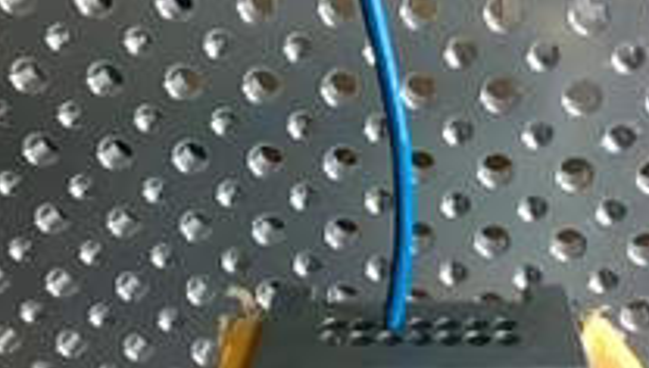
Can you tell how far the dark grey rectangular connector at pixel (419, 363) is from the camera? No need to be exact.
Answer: 11 centimetres.
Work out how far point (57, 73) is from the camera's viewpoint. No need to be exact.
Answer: 25 centimetres.
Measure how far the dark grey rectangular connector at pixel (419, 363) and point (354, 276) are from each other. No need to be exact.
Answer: 14 centimetres.
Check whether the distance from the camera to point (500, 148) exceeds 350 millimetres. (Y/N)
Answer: N.
